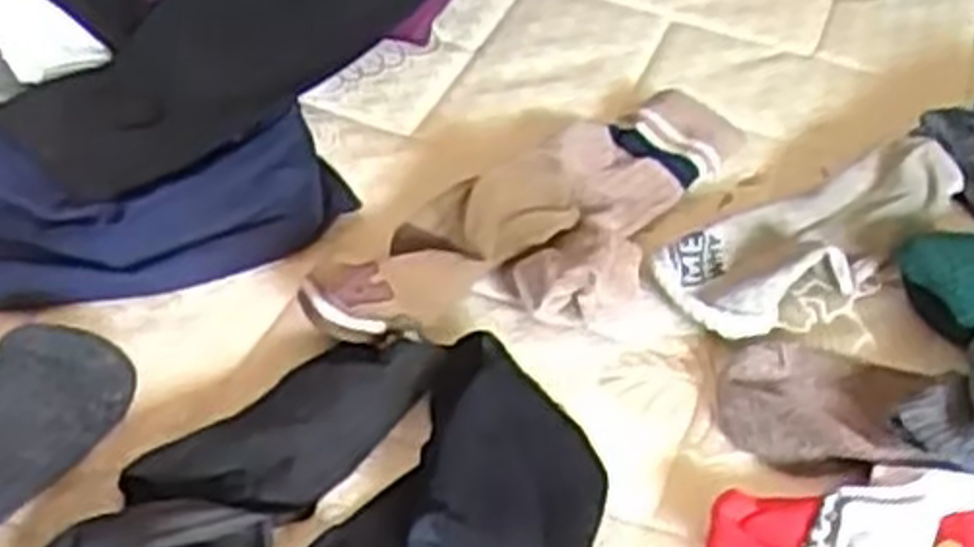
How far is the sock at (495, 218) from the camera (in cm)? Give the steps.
Edges: (332, 335), (739, 128)
Physical span: about 24.3 cm
Apparent span = sqrt((739 - 332)^2 + (335 - 128)^2) = 457 px
Focal length: about 1270 px
Depth = focal length * physical span / apparent span = 1270 * 24.3 / 457 = 67.5 cm
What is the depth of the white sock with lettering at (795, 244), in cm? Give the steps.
Edges: (676, 308), (964, 177)
Physical span: about 17.1 cm
Apparent span = sqrt((964 - 676)^2 + (308 - 177)^2) = 316 px
Depth = focal length * physical span / apparent span = 1270 * 17.1 / 316 = 68.7 cm
